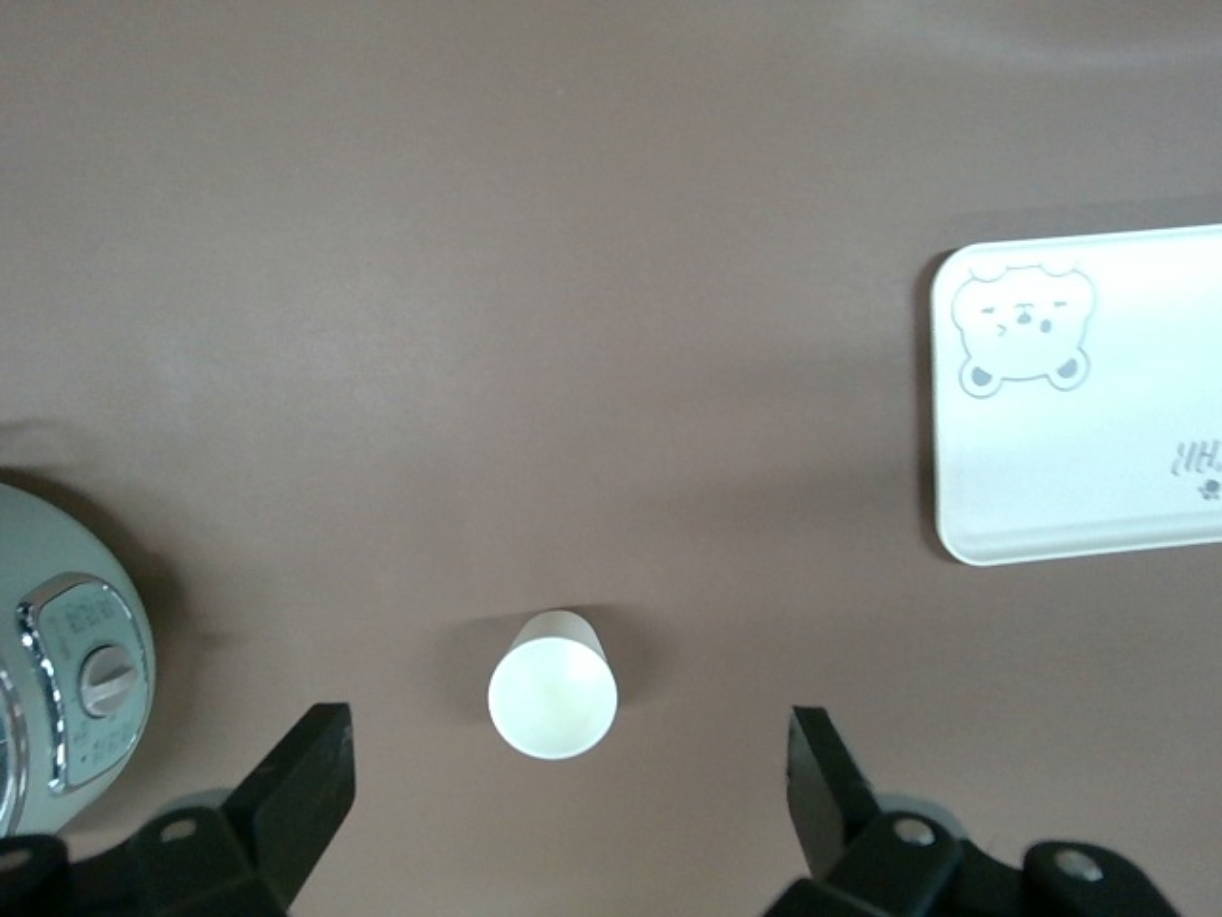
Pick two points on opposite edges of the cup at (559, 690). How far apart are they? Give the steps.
Actual size ≈ 7.7 cm
Edge pixels: (504, 654), (611, 725)
Size in the image = √((611 - 504)² + (725 - 654)²) = 128 px
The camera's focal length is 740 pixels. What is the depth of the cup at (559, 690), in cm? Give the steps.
Depth = focal length · actual size / size in the image = 740 · 7.7 / 128 = 44.5 cm
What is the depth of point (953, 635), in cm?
53.9
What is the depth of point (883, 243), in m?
0.499
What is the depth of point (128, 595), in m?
0.471
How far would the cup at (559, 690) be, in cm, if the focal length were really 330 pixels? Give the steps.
Depth = focal length · actual size / size in the image = 330 · 7.7 / 128 = 19.9 cm
